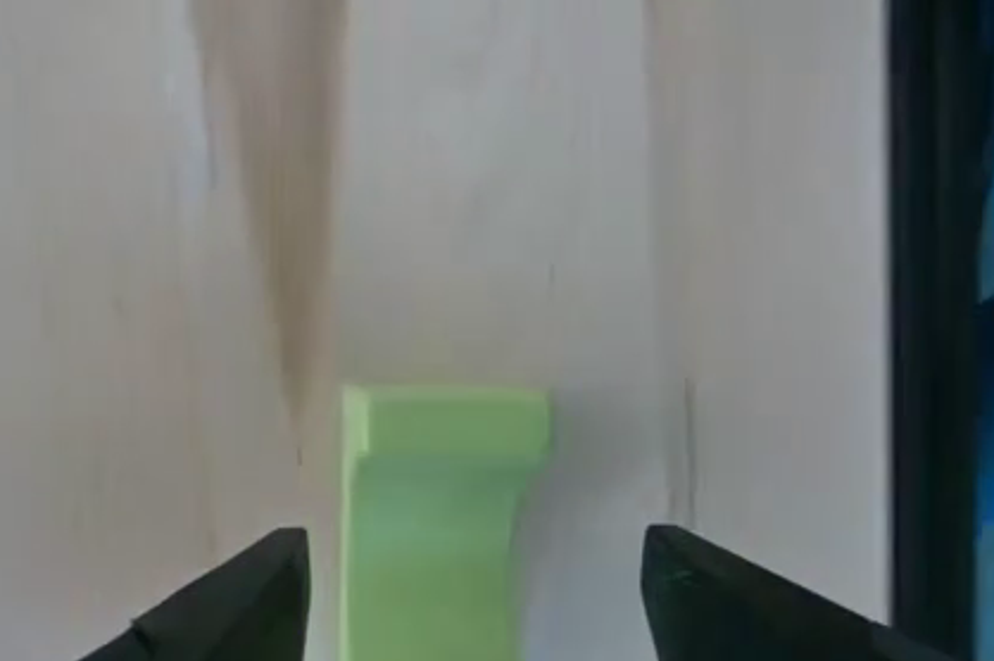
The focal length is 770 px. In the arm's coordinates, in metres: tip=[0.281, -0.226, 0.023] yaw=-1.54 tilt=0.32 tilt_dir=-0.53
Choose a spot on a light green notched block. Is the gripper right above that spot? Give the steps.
Light green notched block: pixel (441, 576)
Spot straight below the gripper: (451, 532)
Error right in the image ≈ -0.001 m
Error up in the image ≈ -0.009 m
Image right, in the arm's axes = (cos(yaw), sin(yaw)) = (cos(-1.54), sin(-1.54)) = (0.031, -1.000)
Image up, in the arm's axes = (-sin(yaw), cos(yaw)) = (1.000, 0.031)
Move = error right × image right + error up × image up = -0.001 × (0.031, -1.000) + (-0.009) × (1.000, 0.031) = (-0.009, 0.001) m
Goal = tip + move = (0.281, -0.226) + (-0.009, 0.001) = (0.272, -0.225) m
Length of the move = √((-0.009)² + 0.001²) = 0.009 m
Lined up (within 0.02 m)? 0.009 < 0.02, so yes
